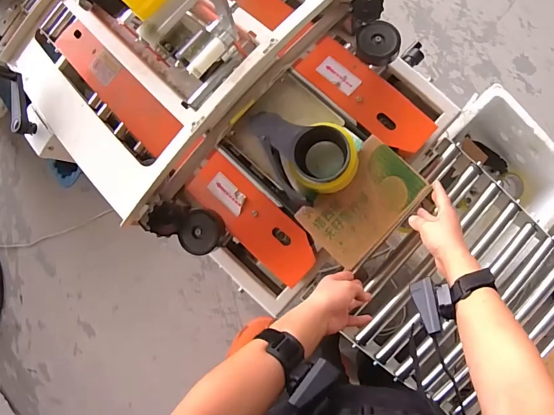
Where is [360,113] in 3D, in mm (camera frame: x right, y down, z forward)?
(137, -160, 650)

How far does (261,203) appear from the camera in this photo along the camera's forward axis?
2.242 ft

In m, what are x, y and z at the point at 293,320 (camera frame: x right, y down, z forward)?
(0.017, 0.133, 0.457)

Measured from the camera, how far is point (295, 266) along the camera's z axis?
2.190ft

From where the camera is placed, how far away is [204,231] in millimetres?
665

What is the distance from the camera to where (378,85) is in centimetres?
64.7

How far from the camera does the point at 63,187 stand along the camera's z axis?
1498 mm

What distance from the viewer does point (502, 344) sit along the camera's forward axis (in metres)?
0.327

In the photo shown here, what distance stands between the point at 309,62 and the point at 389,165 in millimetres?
233

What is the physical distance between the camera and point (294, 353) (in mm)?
422

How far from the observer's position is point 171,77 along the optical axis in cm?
67.5

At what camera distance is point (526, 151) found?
0.970 meters

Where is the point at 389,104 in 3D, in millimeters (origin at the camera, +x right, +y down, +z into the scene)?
(186, -176, 641)

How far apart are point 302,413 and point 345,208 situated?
0.324 metres

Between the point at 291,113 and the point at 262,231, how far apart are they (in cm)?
20.3

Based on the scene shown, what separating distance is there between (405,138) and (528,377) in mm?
447
